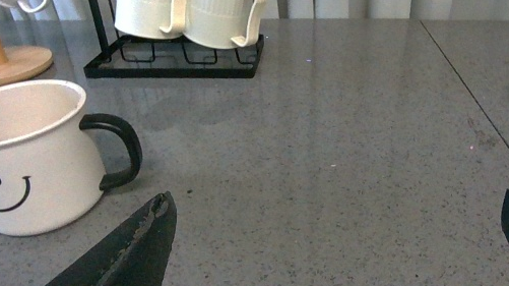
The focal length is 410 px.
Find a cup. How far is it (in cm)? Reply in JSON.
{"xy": [37, 175], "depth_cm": 26.5}
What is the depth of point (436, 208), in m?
0.311
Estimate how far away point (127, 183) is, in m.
0.338
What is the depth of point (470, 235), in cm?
28.7
